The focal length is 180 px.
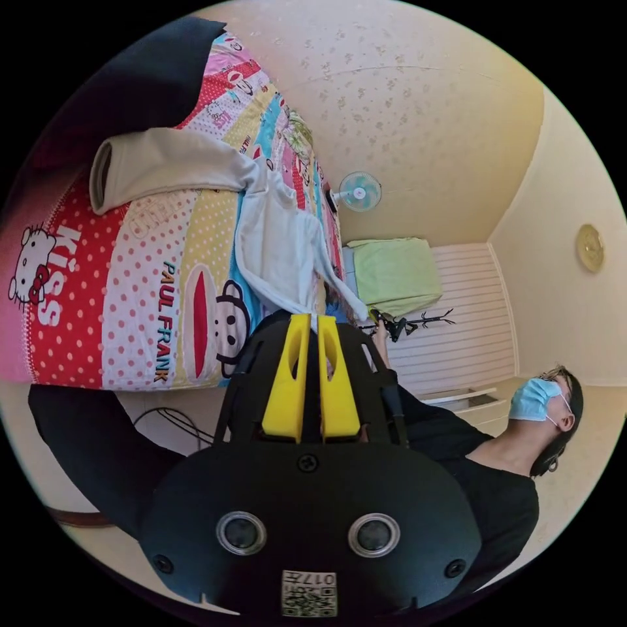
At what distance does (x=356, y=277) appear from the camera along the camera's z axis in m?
2.353

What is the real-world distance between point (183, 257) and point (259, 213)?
0.256 m

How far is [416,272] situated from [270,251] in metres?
2.274

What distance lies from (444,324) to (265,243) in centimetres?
268.8

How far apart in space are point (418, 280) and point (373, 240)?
2.661 feet

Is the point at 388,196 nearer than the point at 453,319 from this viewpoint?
Yes

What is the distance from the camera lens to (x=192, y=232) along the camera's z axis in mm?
255

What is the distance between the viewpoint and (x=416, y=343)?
7.899ft

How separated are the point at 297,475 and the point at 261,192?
54.5 cm

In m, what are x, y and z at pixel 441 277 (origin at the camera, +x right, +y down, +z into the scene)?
(1.872, -0.644, 2.341)

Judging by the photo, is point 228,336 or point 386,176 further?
point 386,176

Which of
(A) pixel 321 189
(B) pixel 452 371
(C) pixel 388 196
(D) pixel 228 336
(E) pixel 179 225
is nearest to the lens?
(E) pixel 179 225

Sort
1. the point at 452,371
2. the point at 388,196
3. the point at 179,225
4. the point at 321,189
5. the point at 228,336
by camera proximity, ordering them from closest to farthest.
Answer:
the point at 179,225, the point at 228,336, the point at 321,189, the point at 388,196, the point at 452,371

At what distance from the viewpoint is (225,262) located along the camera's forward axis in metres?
0.336

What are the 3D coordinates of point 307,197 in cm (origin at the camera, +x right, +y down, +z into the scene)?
(-4.7, -69.3, 91.0)

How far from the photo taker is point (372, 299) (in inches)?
89.81

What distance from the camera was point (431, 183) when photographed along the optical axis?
1.354m

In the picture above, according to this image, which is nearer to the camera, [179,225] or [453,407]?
[179,225]

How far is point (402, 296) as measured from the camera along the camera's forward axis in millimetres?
2213

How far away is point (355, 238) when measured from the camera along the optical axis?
2.379m

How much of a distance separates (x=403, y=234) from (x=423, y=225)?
31.2cm

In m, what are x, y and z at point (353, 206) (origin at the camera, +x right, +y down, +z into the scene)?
(0.331, -1.007, 1.441)

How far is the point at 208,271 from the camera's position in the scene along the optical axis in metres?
0.290
